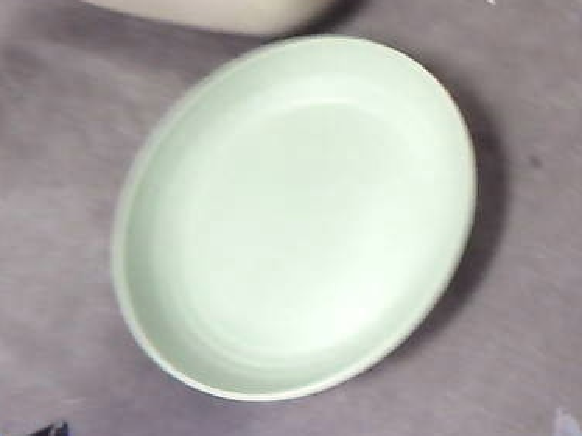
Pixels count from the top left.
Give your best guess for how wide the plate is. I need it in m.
0.199
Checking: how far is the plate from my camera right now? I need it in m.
0.380
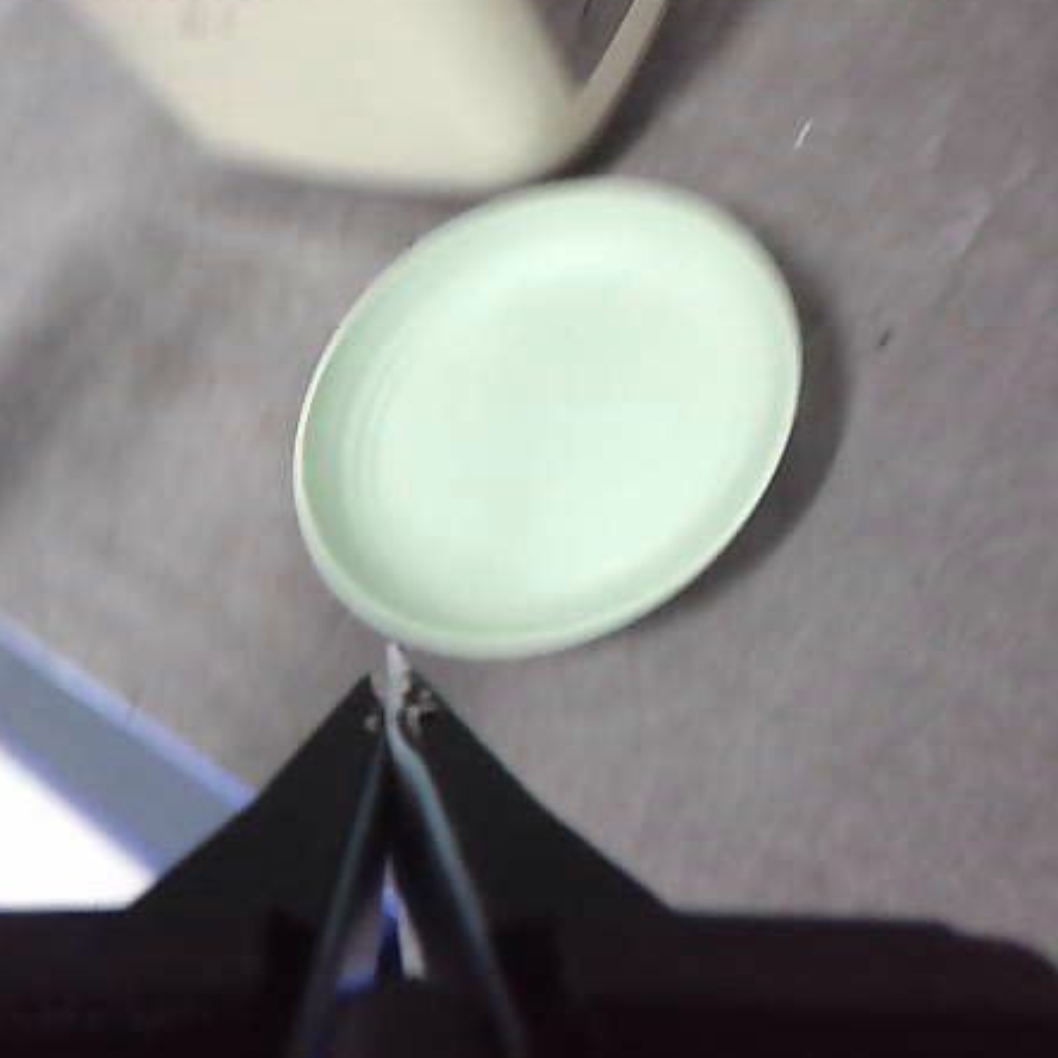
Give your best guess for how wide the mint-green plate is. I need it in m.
0.199
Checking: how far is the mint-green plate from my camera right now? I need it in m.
0.422
